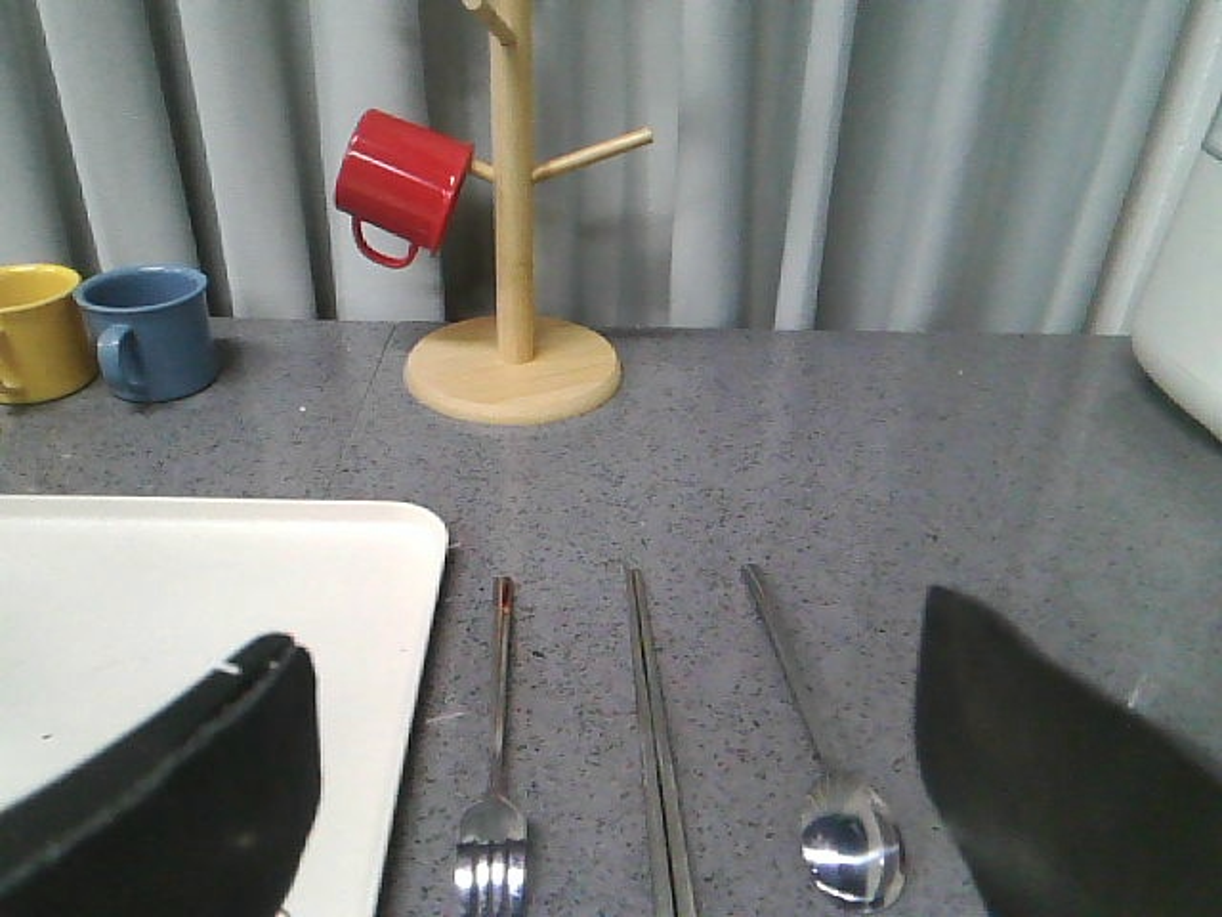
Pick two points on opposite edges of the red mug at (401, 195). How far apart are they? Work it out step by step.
Physical span ≈ 7.0 cm
Edges: (339, 172), (450, 213)
Apparent span = sqrt((450 - 339)^2 + (213 - 172)^2) = 118 px
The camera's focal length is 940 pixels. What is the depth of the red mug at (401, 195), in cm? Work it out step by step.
Depth = focal length * physical span / apparent span = 940 * 7.0 / 118 = 55.8 cm
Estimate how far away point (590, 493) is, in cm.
53.3
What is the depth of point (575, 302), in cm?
73.9
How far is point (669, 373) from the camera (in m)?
0.664
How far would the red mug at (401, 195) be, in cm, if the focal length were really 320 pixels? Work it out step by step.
Depth = focal length * physical span / apparent span = 320 * 7.0 / 118 = 19.0 cm
